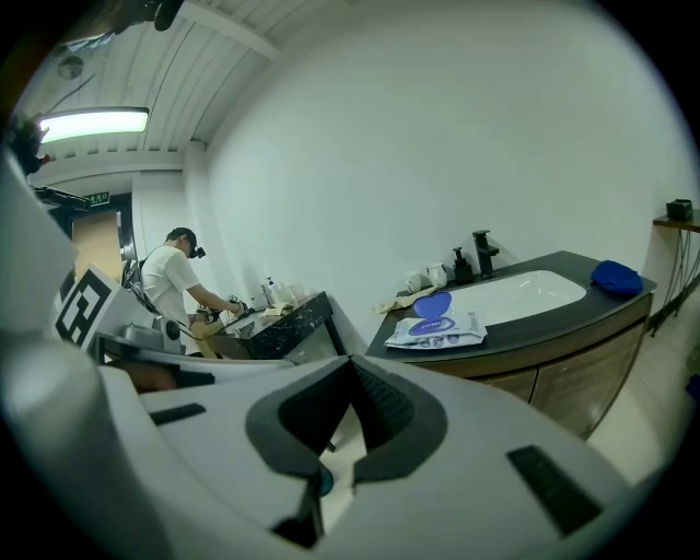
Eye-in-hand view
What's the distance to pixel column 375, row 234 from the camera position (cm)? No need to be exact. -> approx. 76 cm
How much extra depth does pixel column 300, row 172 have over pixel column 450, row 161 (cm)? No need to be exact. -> approx. 30 cm
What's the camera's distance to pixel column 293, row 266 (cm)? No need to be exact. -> approx. 102 cm
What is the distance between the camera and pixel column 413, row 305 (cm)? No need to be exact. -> approx. 47 cm
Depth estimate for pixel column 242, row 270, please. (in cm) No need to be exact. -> approx. 131 cm
